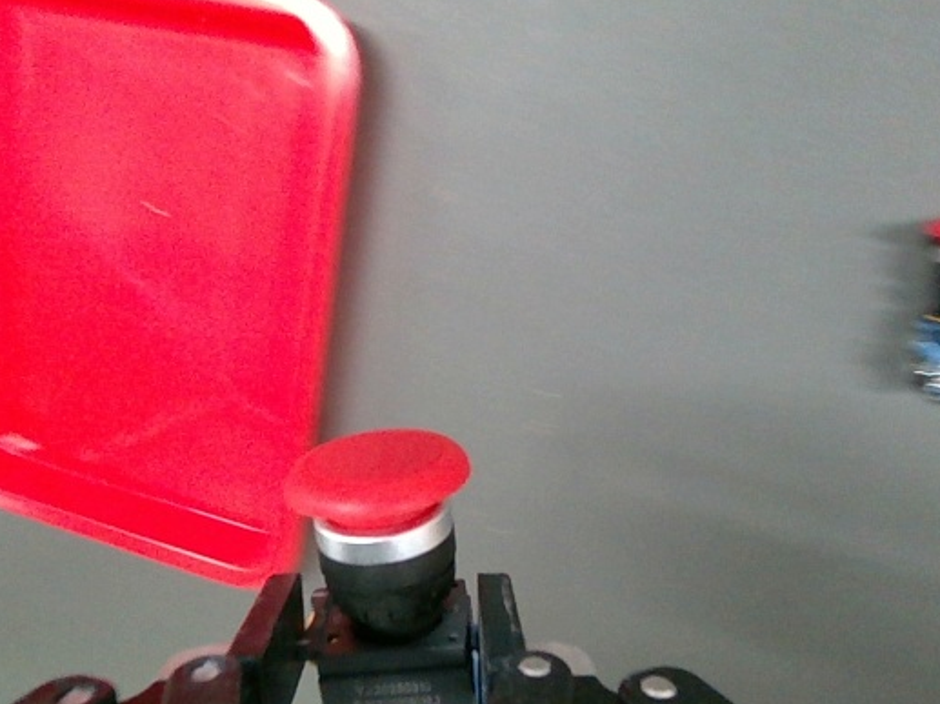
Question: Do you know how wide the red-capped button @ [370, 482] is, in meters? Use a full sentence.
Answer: Width-wise, the red-capped button @ [370, 482] comes in at 0.036 m.

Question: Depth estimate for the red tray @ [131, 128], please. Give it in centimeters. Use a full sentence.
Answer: The red tray @ [131, 128] lies at roughly 39.7 cm from the camera.

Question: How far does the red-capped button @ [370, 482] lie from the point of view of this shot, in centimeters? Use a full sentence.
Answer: The z-distance from the camera to the red-capped button @ [370, 482] is 13.9 cm.

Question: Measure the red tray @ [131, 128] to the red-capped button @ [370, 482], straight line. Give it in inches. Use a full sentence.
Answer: The red-capped button @ [370, 482] lies at a distance from the red tray @ [131, 128] of about 13.5 in.

